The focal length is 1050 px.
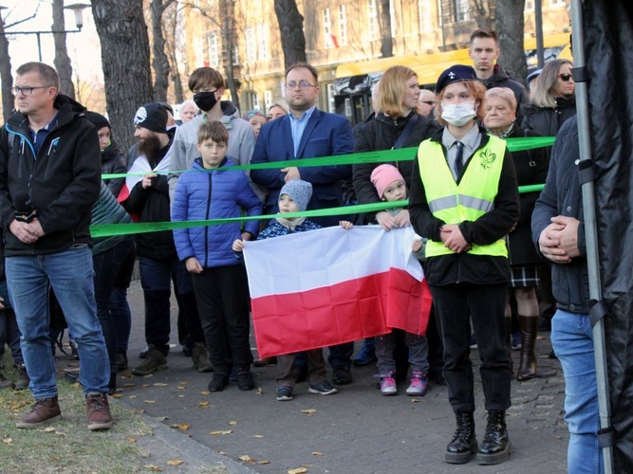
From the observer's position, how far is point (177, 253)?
8008 mm

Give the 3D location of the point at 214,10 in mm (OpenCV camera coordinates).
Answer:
(-4604, -10262, 47497)

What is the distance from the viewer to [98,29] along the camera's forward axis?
13.0 m

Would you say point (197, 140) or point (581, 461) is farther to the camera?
point (197, 140)

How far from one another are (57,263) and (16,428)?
113 cm

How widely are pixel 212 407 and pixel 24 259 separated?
176 cm

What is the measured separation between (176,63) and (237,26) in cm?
748

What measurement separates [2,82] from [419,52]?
30075mm

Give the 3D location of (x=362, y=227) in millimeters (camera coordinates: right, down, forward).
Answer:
(333, -73, 7659)

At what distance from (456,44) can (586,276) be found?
46803 millimetres

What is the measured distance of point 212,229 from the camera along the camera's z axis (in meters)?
7.83

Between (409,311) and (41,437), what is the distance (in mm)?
2642

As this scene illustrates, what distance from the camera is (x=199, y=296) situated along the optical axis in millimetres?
7931

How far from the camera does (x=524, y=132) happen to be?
7699 millimetres

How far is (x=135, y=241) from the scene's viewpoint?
8.64m

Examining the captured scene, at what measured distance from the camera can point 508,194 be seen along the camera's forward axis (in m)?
5.90

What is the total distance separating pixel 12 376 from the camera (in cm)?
862

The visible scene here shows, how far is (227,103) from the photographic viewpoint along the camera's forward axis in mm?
8776

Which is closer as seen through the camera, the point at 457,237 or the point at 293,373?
the point at 457,237

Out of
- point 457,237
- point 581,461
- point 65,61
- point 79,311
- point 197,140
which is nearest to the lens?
point 581,461

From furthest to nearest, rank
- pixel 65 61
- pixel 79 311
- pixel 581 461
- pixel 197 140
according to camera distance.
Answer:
pixel 65 61, pixel 197 140, pixel 79 311, pixel 581 461

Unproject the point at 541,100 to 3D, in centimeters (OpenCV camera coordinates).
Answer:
(175, -106, 815)

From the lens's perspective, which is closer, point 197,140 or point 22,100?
point 22,100
